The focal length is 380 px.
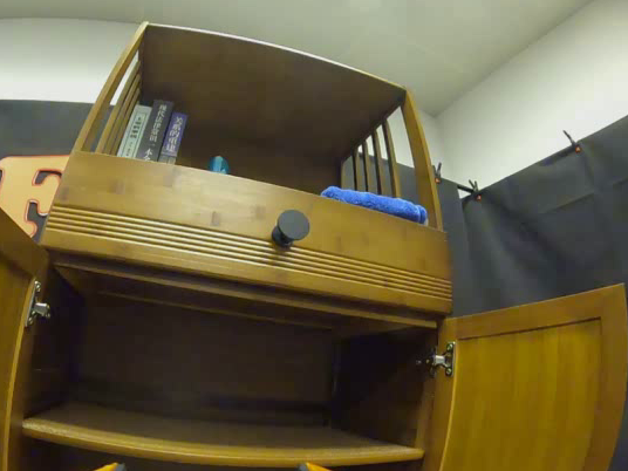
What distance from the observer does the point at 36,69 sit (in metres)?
1.483

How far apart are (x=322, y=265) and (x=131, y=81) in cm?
57.5

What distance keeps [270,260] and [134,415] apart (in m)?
0.407

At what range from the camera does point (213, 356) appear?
0.684m

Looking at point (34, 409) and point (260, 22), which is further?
point (260, 22)

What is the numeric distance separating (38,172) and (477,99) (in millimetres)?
2151

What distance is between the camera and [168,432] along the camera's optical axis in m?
0.424

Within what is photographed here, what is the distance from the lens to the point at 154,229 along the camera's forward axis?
39.9 centimetres

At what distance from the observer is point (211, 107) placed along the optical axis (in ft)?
2.814

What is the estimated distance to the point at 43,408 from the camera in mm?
368

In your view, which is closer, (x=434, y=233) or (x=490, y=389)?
(x=490, y=389)

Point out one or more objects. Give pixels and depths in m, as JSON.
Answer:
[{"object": "shoe cabinet", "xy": [231, 386], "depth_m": 0.680}]

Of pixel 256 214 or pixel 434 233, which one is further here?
pixel 434 233

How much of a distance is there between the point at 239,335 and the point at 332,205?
1.265 feet

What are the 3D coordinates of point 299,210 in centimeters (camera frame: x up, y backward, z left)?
(3.7, -49.0, 1.8)

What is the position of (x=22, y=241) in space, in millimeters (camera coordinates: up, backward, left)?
(2, -289, 282)

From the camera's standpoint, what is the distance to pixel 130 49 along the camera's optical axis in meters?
0.570

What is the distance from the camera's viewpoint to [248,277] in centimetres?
41.9
